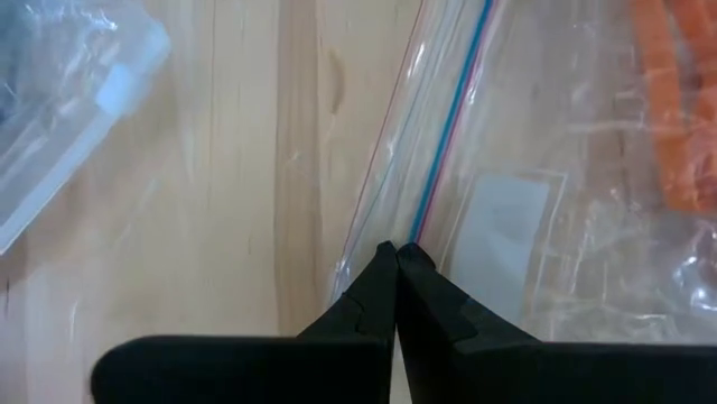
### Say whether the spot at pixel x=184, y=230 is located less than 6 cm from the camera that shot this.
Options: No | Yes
No

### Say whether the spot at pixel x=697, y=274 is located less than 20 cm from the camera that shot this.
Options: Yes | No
Yes

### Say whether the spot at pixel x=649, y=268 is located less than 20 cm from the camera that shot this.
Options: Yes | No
Yes

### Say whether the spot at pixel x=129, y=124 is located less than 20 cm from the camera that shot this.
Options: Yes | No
Yes

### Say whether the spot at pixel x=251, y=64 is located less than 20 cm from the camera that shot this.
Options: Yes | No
Yes

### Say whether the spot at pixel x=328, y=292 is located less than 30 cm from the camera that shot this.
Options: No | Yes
Yes

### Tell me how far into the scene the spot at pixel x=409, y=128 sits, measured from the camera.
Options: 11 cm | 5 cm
11 cm

